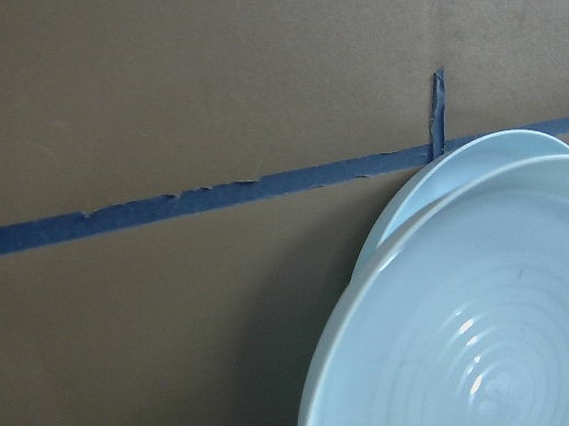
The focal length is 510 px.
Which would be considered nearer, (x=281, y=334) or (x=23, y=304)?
(x=23, y=304)

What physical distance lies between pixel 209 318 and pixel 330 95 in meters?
0.11

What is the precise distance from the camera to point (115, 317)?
20.2cm

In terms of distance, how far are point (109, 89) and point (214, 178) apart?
0.178ft

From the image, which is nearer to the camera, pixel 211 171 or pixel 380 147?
pixel 211 171

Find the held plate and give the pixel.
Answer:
(483, 350)

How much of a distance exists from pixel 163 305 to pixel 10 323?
0.06m

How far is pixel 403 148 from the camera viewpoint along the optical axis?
0.26 m

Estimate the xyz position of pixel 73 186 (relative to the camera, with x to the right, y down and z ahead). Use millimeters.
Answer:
(-78, -10, 187)

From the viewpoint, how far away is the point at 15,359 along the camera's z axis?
186mm

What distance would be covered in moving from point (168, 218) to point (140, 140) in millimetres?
33

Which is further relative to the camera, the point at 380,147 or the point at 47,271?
the point at 380,147

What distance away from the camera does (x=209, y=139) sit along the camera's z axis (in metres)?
0.21

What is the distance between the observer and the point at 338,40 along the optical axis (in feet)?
0.76

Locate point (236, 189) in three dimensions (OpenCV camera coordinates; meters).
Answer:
(-0.021, -0.010, 0.218)

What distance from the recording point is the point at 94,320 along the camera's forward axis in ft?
0.65

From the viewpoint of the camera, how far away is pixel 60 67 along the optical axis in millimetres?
179

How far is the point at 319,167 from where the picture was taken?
236mm
